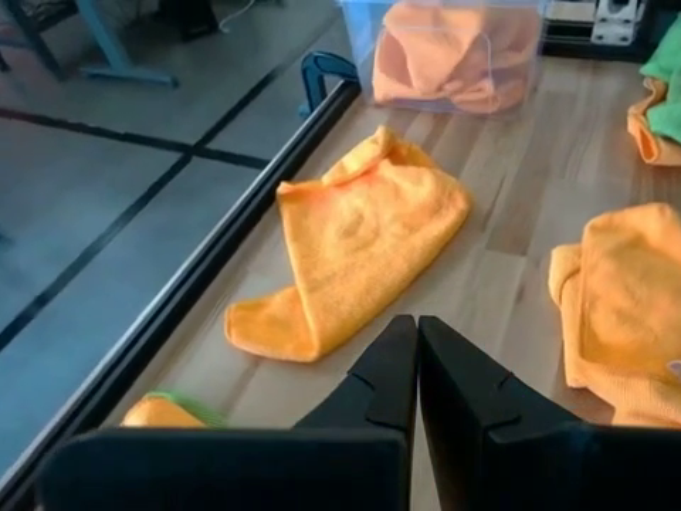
Between the point at (551, 356) and the point at (345, 161), the greater distance from the camera belongs to the point at (345, 161).
The estimated depth of the point at (663, 293) from the camera is 32 cm.
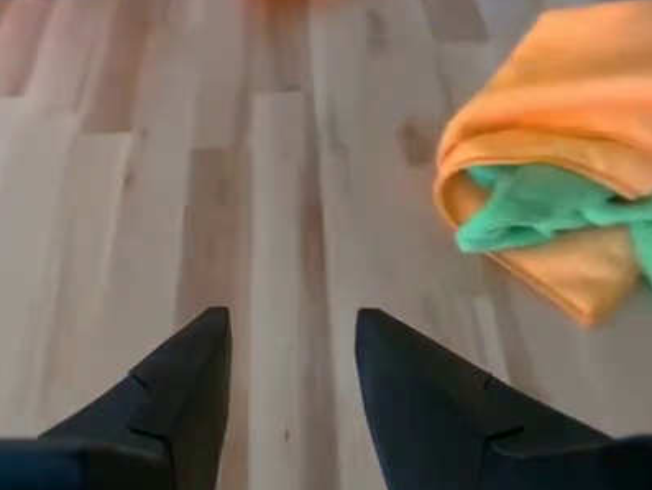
Between the point at (148, 364) and the point at (219, 173), the greater distance from the camera belongs to the point at (219, 173).
The estimated depth of the point at (651, 18) from the camera is 34 cm.
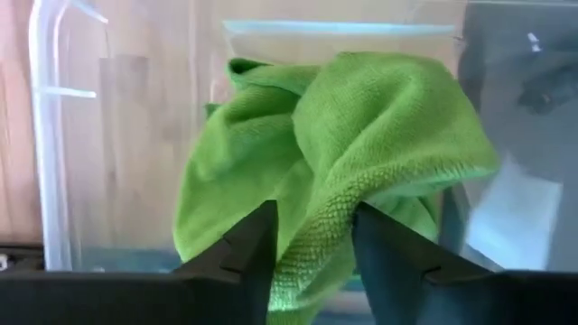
The estimated depth of the point at (377, 27) from the camera is 25 cm.
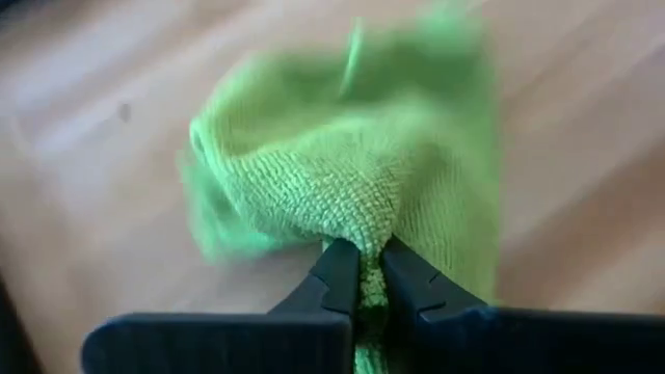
The estimated depth of the point at (482, 28) from the camera is 21 cm.
